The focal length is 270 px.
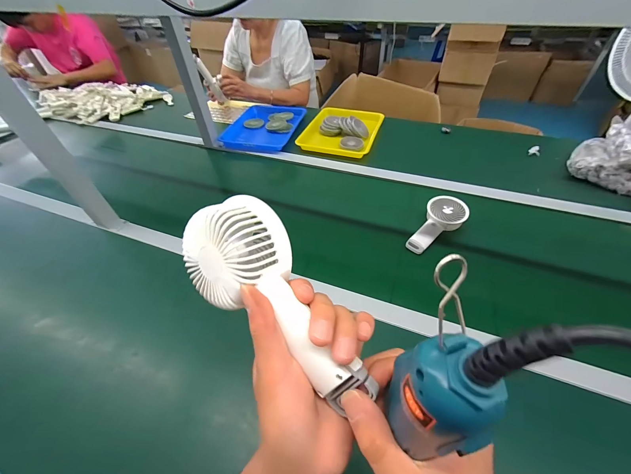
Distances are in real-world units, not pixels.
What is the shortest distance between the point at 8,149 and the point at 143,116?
514 mm

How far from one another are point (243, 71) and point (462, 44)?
1555 mm

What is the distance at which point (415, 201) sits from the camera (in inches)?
28.62

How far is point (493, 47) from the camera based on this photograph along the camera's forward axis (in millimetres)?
1774

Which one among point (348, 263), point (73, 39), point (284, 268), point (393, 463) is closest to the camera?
point (393, 463)

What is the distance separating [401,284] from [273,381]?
435mm

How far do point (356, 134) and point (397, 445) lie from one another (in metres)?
0.905

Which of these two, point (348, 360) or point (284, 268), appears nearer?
point (348, 360)

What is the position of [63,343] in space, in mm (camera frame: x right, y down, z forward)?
(-460, 195, 491)

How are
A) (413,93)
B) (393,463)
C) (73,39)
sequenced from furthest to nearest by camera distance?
(73,39), (413,93), (393,463)

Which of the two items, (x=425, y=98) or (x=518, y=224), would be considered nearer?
(x=518, y=224)

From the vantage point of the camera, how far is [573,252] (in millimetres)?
686

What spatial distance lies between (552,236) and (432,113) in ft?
2.758

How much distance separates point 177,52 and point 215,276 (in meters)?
0.824

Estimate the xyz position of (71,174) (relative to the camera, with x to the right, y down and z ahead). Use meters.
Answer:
(-0.549, -0.141, 0.603)

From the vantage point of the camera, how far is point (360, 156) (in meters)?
0.873

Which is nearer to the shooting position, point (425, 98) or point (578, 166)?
point (578, 166)

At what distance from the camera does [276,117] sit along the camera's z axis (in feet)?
3.489

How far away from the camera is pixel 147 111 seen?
1.248 m

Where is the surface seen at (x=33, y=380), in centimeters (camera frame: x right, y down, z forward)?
(-51.1, 26.0, 48.7)

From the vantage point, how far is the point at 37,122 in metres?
0.527

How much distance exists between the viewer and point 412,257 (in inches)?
23.20

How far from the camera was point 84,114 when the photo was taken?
118.0 centimetres
